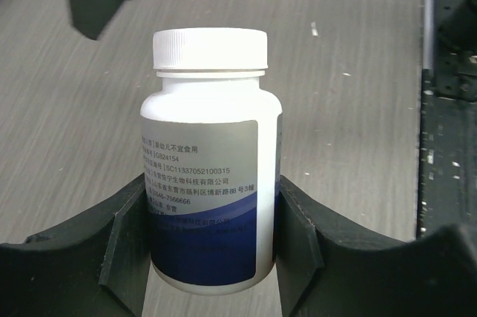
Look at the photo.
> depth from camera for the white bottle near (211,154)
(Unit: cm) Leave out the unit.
9.6
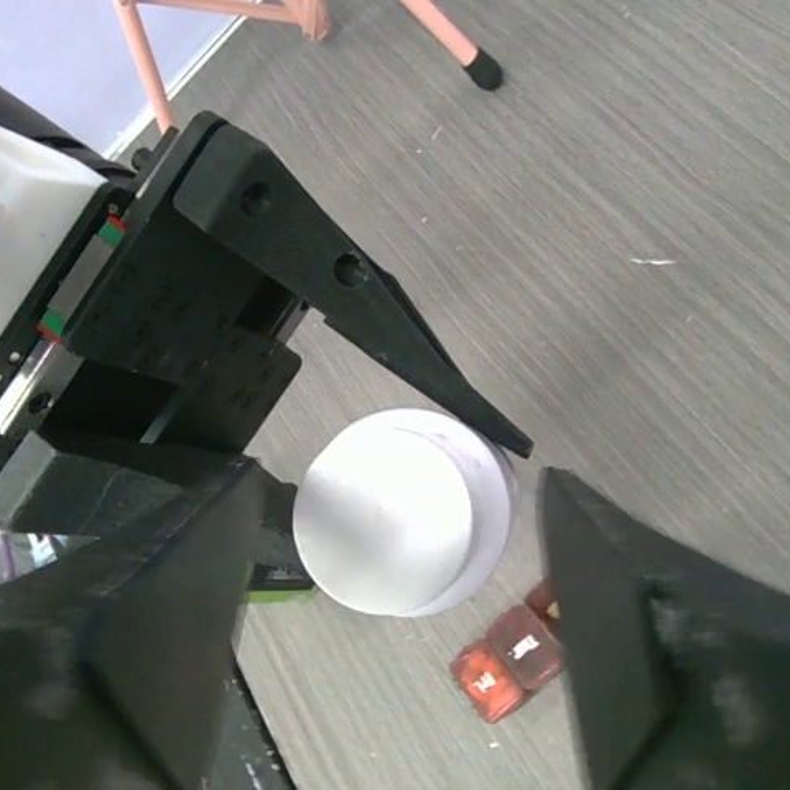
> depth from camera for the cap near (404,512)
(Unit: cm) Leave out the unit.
14.7
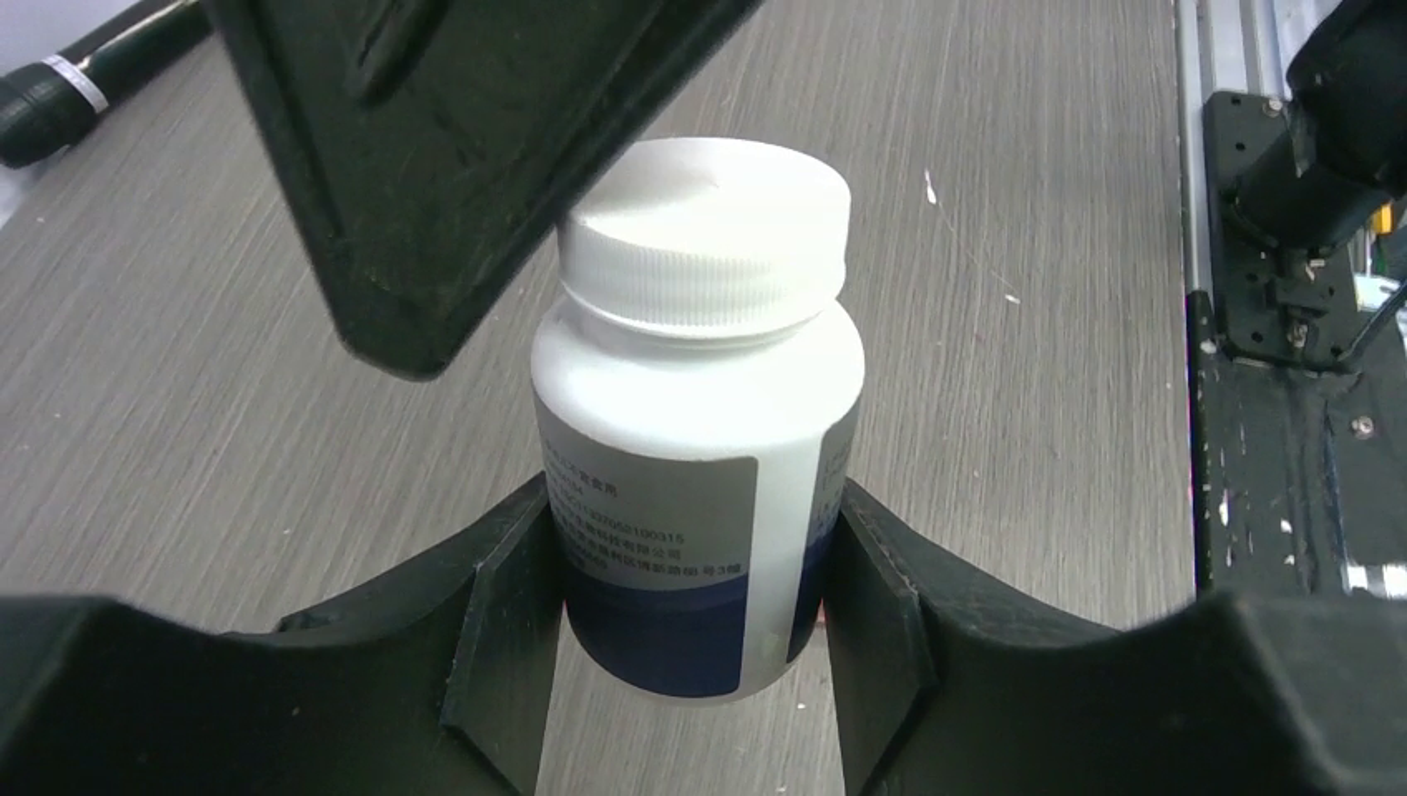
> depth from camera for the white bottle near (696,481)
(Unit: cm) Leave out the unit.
9.4
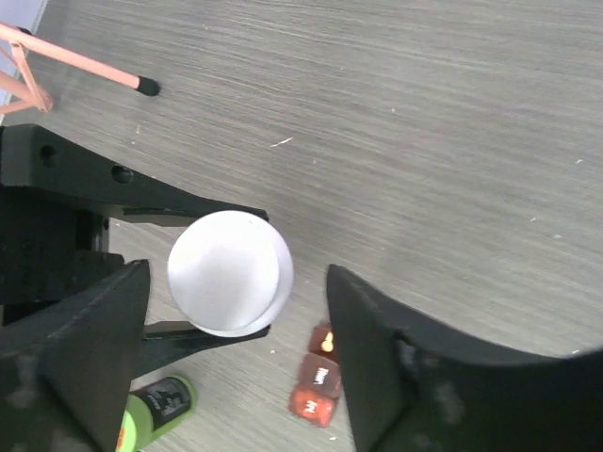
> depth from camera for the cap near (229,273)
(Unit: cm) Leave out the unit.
13.8
